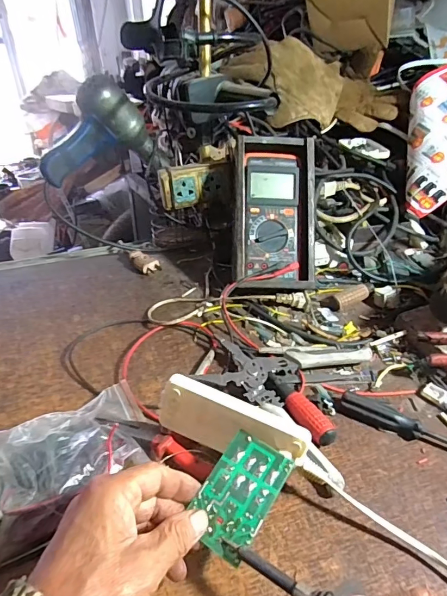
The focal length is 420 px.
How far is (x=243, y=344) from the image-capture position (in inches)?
19.53

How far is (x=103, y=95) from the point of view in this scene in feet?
1.767

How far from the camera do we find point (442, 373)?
464 millimetres

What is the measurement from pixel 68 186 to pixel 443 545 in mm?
2015

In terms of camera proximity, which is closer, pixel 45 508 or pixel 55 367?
pixel 45 508

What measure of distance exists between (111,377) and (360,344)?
29.1 centimetres

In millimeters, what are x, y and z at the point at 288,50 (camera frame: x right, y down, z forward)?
(113, -430, 734)

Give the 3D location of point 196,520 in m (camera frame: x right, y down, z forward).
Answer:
(-0.019, 0.152, 0.288)

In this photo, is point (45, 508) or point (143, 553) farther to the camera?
point (45, 508)

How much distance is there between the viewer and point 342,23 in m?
0.798

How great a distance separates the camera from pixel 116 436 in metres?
0.369

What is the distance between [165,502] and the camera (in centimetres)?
30.8

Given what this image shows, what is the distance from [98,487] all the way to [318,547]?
0.176 metres

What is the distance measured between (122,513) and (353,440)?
0.233 meters

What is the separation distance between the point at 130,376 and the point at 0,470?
151 millimetres

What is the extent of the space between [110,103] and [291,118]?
30.5cm

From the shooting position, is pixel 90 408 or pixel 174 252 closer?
pixel 90 408

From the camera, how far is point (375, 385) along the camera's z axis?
0.457m

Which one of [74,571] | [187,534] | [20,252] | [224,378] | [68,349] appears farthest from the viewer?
[20,252]

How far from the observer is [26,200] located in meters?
2.040

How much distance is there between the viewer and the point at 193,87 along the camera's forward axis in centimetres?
56.6

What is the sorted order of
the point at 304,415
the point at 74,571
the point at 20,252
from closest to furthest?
the point at 74,571
the point at 304,415
the point at 20,252

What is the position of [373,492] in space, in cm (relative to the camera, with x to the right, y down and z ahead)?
(12.8, 16.5, 35.8)
